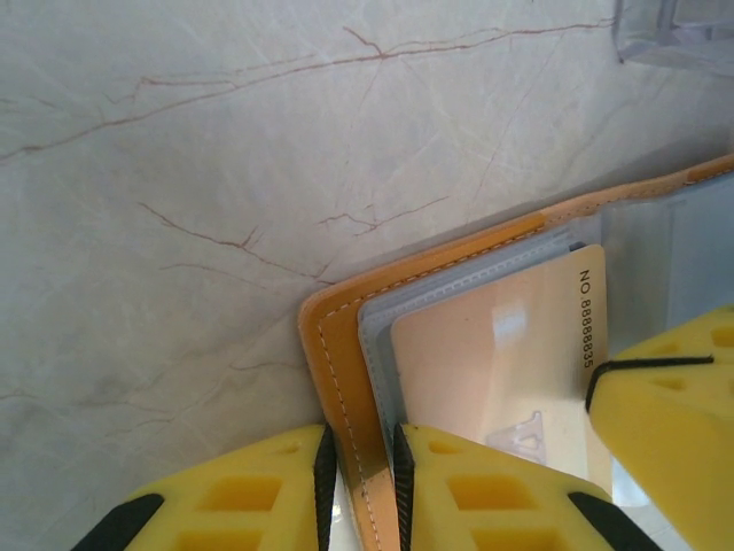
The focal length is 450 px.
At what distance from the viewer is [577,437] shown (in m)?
0.11

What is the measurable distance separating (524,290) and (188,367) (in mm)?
68

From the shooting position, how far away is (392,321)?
0.09 m

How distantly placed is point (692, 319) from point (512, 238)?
0.06 m

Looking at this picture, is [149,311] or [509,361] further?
[509,361]

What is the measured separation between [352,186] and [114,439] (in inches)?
2.30

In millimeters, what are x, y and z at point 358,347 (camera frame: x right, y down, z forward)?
(0, 13, 85)

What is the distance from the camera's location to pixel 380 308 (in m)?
0.08

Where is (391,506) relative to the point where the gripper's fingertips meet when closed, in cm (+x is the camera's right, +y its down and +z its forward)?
(0.6, 1.5, 0.6)

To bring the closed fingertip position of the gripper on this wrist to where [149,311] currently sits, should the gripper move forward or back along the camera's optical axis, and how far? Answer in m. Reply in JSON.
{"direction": "back", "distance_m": 0.022}

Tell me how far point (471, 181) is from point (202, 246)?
0.175ft

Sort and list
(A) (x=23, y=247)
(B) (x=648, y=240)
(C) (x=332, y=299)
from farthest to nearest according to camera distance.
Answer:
(B) (x=648, y=240)
(C) (x=332, y=299)
(A) (x=23, y=247)

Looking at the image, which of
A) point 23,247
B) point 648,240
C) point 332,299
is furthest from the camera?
point 648,240

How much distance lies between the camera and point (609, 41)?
97mm

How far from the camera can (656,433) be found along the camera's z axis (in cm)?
8.7

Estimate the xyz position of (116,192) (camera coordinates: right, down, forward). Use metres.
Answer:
(-0.035, -0.012, 0.064)

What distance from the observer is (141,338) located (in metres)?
0.07

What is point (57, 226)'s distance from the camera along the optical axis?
0.06 metres

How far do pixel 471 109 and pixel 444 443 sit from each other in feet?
0.20

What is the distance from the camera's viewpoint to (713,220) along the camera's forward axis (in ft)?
0.36

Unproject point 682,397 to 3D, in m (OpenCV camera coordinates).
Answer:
(0.060, 0.022, 0.082)

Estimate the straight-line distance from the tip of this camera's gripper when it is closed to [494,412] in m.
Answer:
0.03

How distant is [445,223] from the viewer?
0.09 meters

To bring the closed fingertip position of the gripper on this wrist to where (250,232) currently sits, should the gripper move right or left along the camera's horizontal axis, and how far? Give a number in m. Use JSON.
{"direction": "left", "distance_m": 0.019}

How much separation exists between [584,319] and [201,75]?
9.3 centimetres

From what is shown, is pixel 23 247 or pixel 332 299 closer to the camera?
pixel 23 247

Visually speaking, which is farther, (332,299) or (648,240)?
(648,240)
